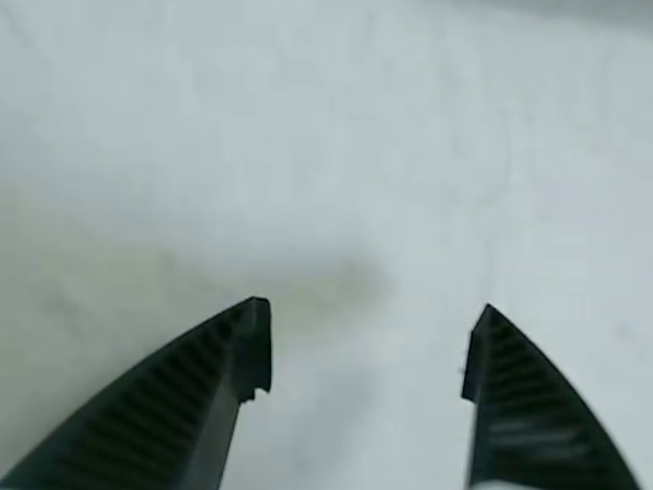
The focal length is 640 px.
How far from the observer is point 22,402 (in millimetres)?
132

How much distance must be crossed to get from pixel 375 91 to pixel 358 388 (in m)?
0.071

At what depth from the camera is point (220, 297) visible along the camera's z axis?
14.3 cm

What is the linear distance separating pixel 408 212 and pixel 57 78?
0.086 metres

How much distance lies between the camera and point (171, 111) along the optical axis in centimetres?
14.4

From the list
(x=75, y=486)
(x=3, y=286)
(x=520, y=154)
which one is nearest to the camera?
(x=75, y=486)

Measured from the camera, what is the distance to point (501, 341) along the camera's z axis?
117 millimetres

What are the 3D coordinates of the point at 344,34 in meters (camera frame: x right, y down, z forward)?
(0.004, -0.051, 0.155)

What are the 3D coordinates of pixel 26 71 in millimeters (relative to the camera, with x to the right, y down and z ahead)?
(-66, -38, 138)

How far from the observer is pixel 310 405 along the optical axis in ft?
0.474

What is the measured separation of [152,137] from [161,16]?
0.029 metres

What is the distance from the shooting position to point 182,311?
14.1cm

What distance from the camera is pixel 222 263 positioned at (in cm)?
14.3

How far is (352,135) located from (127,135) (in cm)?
5.2

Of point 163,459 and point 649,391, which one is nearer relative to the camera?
point 163,459

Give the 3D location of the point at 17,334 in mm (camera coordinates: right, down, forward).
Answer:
(-64, 19, 133)

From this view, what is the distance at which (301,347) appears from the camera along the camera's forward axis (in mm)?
145

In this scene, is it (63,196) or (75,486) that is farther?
(63,196)

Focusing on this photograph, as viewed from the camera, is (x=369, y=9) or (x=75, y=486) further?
(x=369, y=9)

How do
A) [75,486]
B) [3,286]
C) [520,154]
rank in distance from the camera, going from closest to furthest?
[75,486] < [3,286] < [520,154]

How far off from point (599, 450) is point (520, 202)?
8.1 cm

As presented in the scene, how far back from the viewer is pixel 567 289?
0.161 metres

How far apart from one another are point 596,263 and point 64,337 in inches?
5.01
